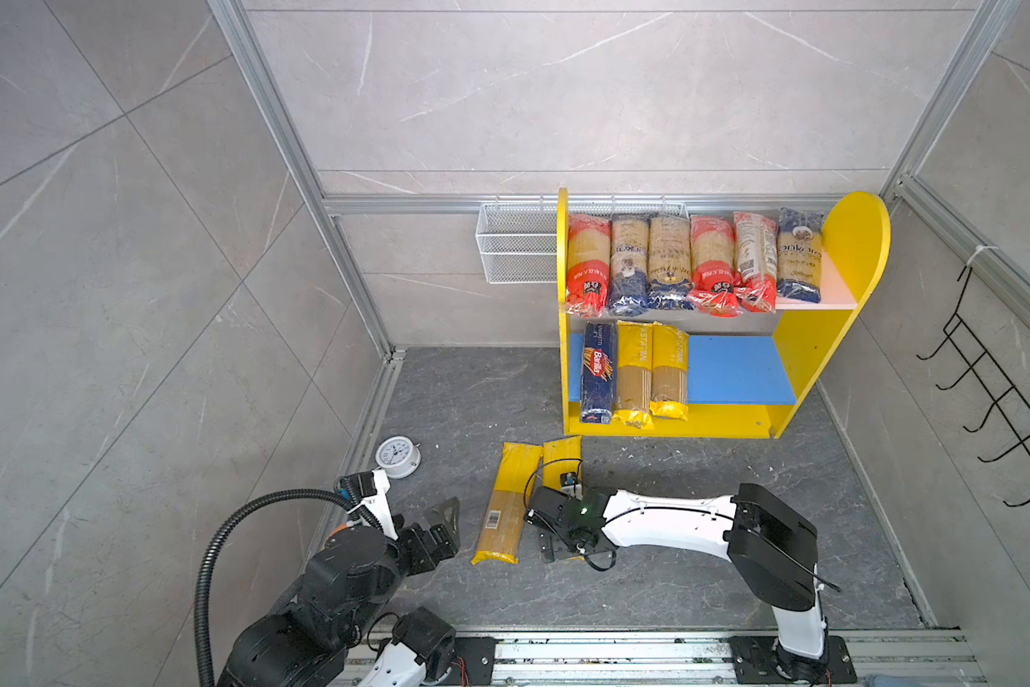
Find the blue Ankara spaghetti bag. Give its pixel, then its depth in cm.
(800, 231), 82.0 cm
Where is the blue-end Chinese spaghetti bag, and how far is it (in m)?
(670, 288), 0.704 m
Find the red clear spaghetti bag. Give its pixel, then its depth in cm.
(588, 240), 79.4 cm
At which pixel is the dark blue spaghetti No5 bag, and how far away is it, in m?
(599, 356), 0.959 m
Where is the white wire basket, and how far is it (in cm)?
(517, 245), 90.7 cm
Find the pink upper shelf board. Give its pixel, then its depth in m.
(834, 296), 0.740 m
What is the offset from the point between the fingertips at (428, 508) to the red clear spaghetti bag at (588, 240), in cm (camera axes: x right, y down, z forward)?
23.8, -44.0, 15.3
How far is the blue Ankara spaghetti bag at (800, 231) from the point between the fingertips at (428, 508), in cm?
80.7
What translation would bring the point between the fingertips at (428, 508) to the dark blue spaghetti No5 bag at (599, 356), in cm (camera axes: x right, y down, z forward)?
26.7, -24.2, 31.9
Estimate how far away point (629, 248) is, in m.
0.777
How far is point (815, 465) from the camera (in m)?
1.006
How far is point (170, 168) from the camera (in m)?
0.602
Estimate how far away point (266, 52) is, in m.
0.744
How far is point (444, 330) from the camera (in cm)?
123.4
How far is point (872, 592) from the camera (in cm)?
82.9
